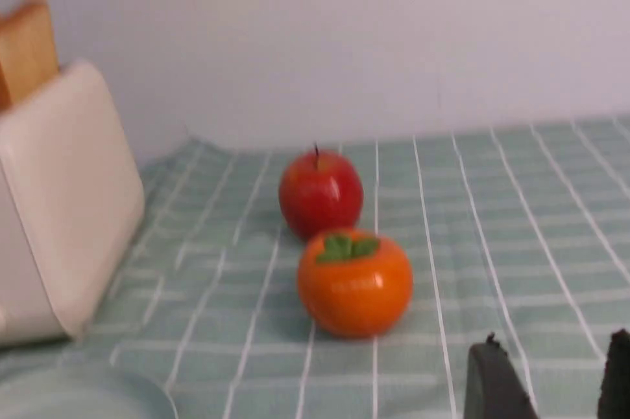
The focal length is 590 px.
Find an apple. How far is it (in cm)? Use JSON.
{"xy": [320, 195], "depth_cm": 52.0}
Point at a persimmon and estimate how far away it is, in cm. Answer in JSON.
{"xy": [355, 285], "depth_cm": 39.6}
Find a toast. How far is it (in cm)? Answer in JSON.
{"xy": [18, 54], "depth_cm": 45.5}
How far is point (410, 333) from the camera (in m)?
0.42
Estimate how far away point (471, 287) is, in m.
0.46
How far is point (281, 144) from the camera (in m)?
0.81
